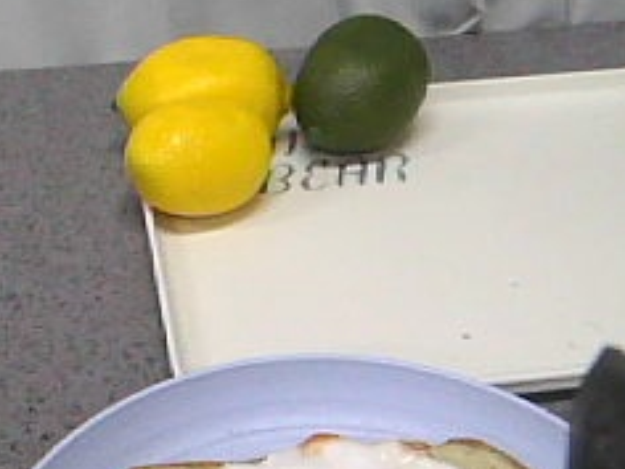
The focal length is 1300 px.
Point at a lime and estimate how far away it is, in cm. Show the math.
Position in the image: (366, 75)
Edge pixels: (329, 148), (392, 23)
Apparent size = √((392 - 329)² + (148 - 23)²) = 140 px
Physical size ≈ 7.3 cm
Distance = focal length · physical size / apparent size = 1300 · 7.3 / 140 = 67.8 cm
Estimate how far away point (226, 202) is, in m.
0.619
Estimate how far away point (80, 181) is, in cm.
67.6
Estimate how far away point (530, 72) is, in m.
0.784
